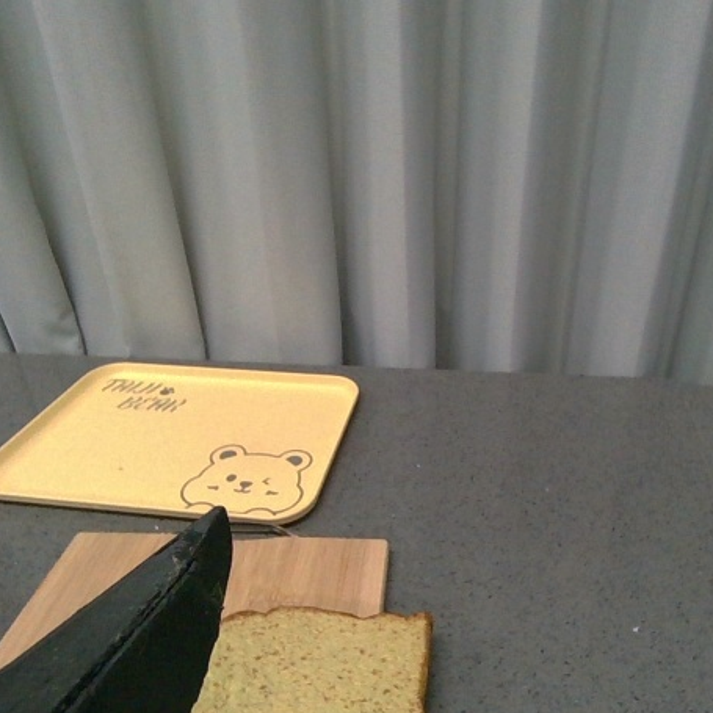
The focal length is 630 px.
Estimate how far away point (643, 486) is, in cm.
54.3
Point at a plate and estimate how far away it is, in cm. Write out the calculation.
Pixel: (146, 437)
Edges: (19, 431), (335, 451)
Size in pixels = √((335 - 19)² + (451 - 431)²) = 317 px
True size ≈ 30.5 cm
Depth = focal length × true size / size in pixels = 630 × 30.5 / 317 = 60.6 cm
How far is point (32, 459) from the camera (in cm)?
56.8
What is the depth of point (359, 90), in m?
0.593
